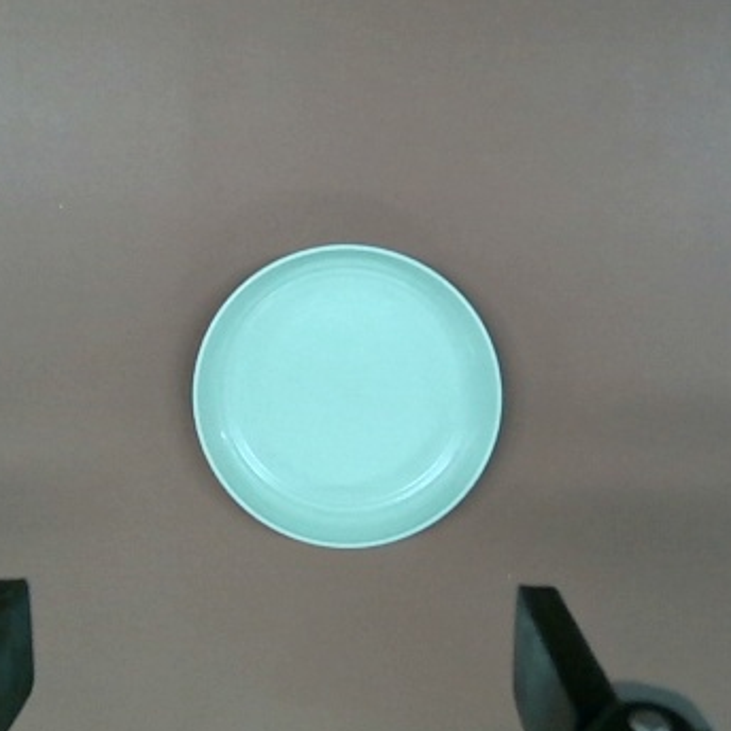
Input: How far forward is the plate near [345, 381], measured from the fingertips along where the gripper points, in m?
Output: 0.379
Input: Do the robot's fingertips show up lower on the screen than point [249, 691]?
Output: no
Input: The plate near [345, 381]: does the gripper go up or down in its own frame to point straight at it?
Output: down
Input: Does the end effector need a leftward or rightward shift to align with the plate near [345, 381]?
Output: right
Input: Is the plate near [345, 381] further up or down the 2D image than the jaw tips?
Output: up
